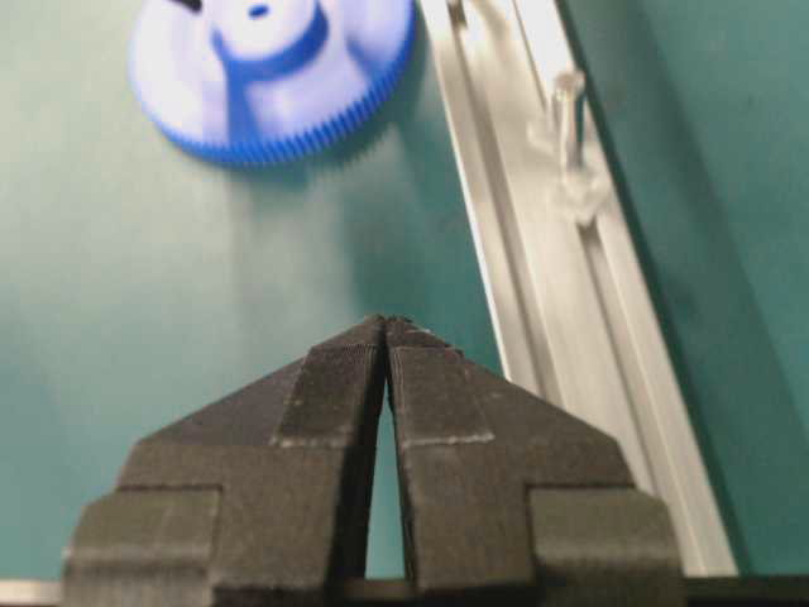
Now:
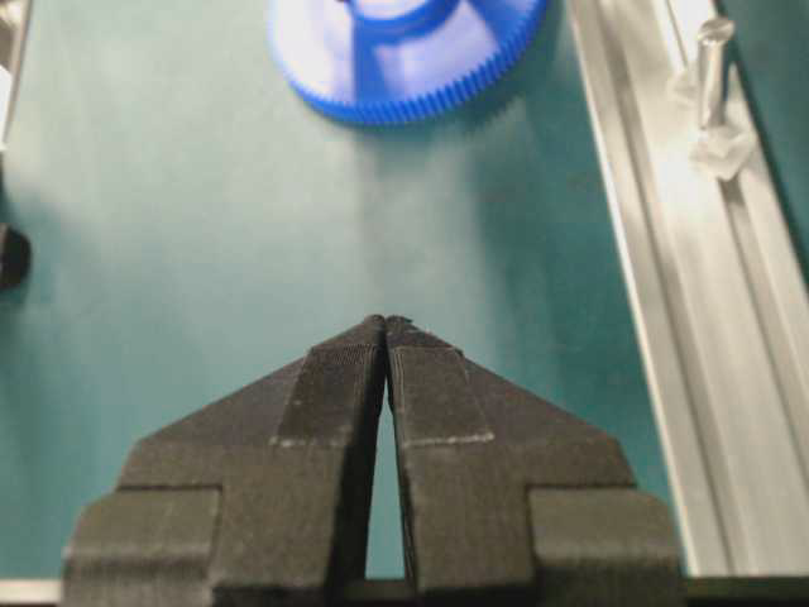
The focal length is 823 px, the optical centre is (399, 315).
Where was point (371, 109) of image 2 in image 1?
[241, 149]
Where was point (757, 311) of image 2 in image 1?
[616, 349]
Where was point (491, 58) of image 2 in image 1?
[360, 97]
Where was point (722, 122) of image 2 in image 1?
[579, 165]
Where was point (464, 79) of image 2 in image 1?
[334, 118]
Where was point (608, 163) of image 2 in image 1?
[473, 205]
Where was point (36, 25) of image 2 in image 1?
out of view
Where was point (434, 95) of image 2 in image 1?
[304, 134]
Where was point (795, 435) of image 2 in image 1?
[653, 469]
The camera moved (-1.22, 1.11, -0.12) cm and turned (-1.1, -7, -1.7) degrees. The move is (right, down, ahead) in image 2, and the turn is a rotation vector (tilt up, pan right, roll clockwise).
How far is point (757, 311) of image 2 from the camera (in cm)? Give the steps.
Match in image 1: (616, 349)
Lens distortion: small
Without the rotation = (616, 349) rotated by (1.1, 7, 1.7) degrees = (727, 342)
Parallax in y = 342 - 311 = 31 px
Pixels from centre = 342 - 315 = 27 px
Depth = (focal length * move down - pixels from centre * move ahead) / parallax = (823 * 1.11 - 27 * (-0.12)) / 31 = (913.53 - (-3.24)) / 31 = 916.77 / 31 = 29.6 cm
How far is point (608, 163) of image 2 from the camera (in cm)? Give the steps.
Match in image 1: (473, 205)
Lens distortion: small
Without the rotation = (473, 205) rotated by (1.1, 7, 1.7) degrees = (580, 190)
Parallax in x = 580 - 608 = -28 px
Pixels from centre = 580 - 399 = 181 px
Depth = (focal length * move right - pixels from centre * move ahead) / parallax = (823 * (-1.22) - 181 * (-0.12)) / (-28) = (-1004.06 - (-21.72)) / (-28) = -982.34 / (-28) = 35.1 cm
